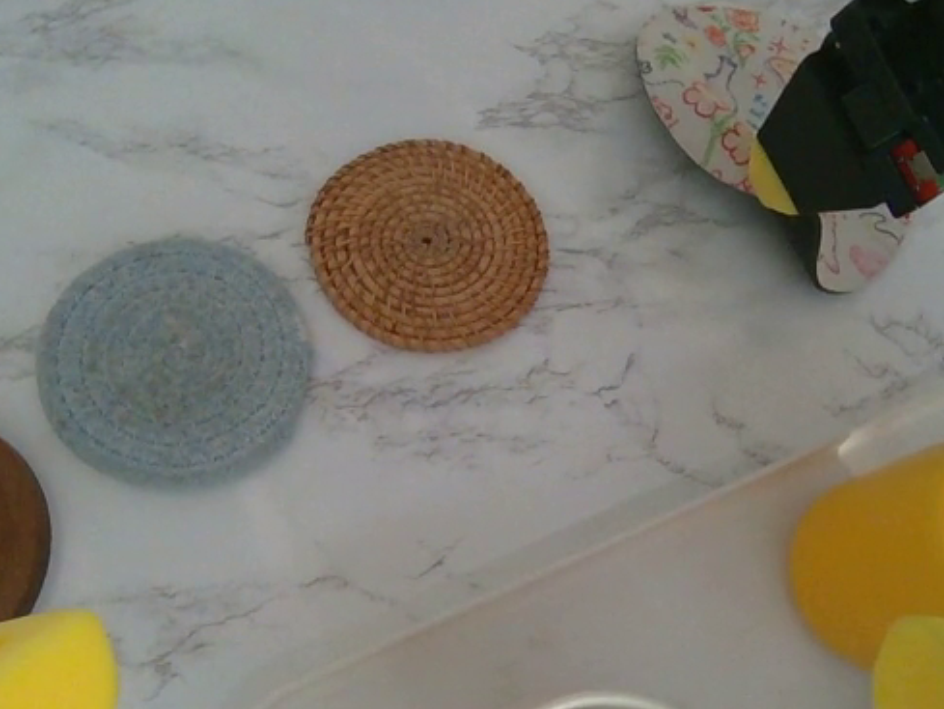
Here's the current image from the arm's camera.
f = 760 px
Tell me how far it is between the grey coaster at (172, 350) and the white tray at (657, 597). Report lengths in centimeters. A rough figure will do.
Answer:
22 cm
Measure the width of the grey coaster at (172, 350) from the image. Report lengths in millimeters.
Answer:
104 mm
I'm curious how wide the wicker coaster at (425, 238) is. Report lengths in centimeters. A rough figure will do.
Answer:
11 cm
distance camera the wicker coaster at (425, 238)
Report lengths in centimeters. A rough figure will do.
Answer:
34 cm
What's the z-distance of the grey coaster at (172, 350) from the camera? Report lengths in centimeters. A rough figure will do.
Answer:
30 cm
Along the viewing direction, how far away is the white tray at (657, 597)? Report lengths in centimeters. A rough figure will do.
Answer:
30 cm
